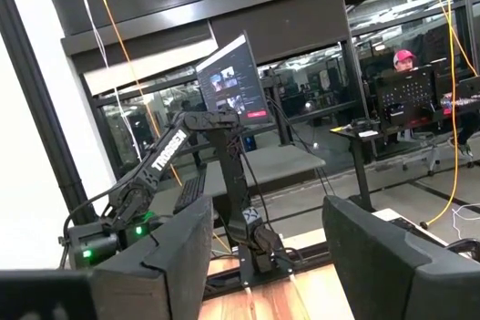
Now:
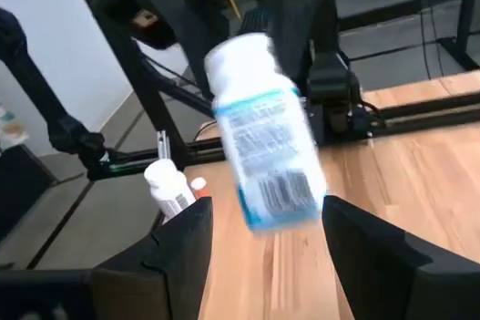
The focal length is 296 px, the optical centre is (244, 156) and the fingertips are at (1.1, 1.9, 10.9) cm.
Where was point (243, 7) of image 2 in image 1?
[184, 177]
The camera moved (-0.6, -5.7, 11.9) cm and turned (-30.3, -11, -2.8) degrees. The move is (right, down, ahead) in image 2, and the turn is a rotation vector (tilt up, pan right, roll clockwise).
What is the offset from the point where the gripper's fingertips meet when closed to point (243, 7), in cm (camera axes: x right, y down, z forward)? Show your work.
Same point in image 1: (184, 177)
Lens distortion: small
With the camera's turn undone = (184, 177) rotated by (30.3, 11, 2.8) degrees = (243, 9)
Parallax in y = 9 − 7 = 2 px, too small to triangulate
Depth ≈ 16.7 cm
Right of the camera = (x − centre x) × depth / focal length = (243 − 244) × 16.7 / 296 = -0.1 cm
Down from the camera = (y − centre y) × depth / focal length = (7 − 156) × 16.7 / 296 = -8.4 cm
From the fingertips = (right, down, depth) − fingertips = (-0.1, -8.4, 16.7) − (1.1, 1.9, 10.9) = (-1.2, -10.3, 5.8) cm
Is that point where the fingertips would close? no
